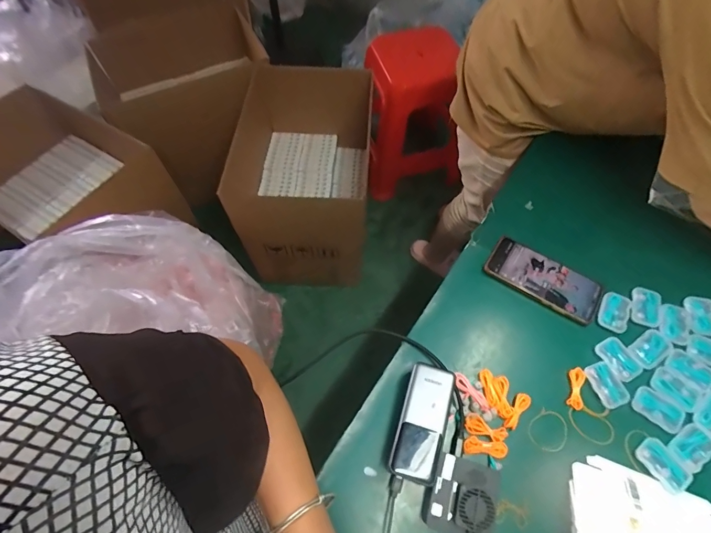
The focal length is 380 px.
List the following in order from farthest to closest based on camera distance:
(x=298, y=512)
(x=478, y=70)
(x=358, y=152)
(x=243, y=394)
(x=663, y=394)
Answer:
(x=358, y=152), (x=478, y=70), (x=663, y=394), (x=298, y=512), (x=243, y=394)

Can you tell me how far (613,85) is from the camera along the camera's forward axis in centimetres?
54.1

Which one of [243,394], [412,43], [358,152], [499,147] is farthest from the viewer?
[358,152]

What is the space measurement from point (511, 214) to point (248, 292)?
0.67m

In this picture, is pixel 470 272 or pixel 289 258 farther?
pixel 289 258

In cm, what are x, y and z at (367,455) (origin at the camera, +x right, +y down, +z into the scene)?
(1.5, 23.5, 47.2)

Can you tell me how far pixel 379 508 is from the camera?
17.69 inches

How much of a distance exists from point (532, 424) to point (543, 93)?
1.678 feet

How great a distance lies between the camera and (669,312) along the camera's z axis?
541 millimetres

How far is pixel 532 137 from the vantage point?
29.33 inches

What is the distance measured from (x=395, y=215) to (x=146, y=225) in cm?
101.2

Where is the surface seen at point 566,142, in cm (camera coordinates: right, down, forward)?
(41.2, -24.1, 74.1)

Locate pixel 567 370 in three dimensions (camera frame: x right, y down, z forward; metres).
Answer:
(0.289, 0.142, 0.518)

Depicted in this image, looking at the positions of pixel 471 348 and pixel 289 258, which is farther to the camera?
pixel 289 258

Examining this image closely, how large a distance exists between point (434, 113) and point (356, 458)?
120.6cm

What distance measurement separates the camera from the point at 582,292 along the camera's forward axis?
0.56 metres

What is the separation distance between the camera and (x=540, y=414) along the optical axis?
0.50 meters

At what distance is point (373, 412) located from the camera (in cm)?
49.1

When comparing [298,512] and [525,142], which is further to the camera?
[525,142]

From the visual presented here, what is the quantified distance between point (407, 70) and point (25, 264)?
1149 mm

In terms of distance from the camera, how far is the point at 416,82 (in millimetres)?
1248

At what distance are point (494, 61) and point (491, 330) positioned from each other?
0.46 meters

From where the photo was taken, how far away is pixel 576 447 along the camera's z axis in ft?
1.55
